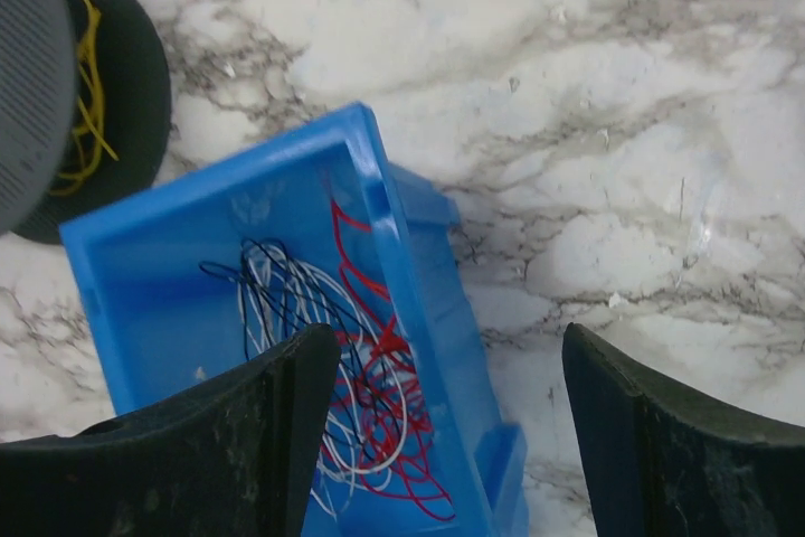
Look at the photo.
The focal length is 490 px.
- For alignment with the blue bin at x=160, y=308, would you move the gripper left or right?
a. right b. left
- b
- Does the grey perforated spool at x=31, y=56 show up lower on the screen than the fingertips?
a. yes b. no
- b
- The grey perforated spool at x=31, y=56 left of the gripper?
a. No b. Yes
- b
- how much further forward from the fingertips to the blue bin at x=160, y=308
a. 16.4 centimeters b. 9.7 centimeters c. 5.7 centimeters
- c
